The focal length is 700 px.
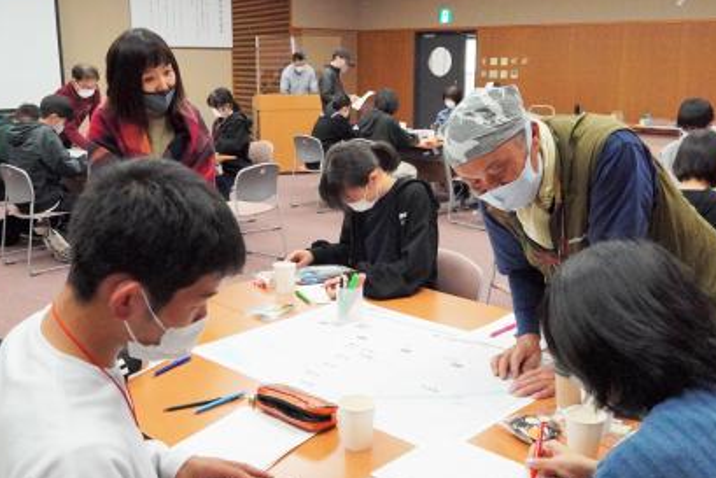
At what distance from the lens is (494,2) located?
10.3 metres

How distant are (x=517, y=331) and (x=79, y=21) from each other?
819 centimetres

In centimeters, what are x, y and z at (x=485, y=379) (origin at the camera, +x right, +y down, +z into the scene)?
(31, 34, 171)

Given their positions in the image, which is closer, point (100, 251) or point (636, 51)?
point (100, 251)

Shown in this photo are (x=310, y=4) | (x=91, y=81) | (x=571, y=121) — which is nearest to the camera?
(x=571, y=121)

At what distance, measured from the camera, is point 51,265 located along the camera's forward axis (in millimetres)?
5340

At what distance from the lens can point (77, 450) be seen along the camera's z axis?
2.82 feet

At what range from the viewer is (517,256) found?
1955mm

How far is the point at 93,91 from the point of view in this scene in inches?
250

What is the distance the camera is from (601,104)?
31.3ft

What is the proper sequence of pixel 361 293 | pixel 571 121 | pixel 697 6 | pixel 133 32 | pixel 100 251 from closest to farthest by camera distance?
pixel 100 251
pixel 571 121
pixel 361 293
pixel 133 32
pixel 697 6

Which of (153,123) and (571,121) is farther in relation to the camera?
(153,123)

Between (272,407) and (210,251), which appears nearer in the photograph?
(210,251)

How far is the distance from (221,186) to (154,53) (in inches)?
116

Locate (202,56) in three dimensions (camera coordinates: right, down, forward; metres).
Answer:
(-2.17, -2.53, 9.88)

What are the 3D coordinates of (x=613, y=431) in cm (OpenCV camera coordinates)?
(53, 40, 146)

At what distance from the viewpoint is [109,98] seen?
2.74 m

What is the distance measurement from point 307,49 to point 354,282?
9294mm

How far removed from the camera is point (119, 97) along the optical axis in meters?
2.72

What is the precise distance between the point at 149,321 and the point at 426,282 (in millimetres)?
1604

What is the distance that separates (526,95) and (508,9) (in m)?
1.25

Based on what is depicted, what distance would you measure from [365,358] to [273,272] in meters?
0.66

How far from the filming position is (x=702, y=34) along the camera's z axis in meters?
8.57
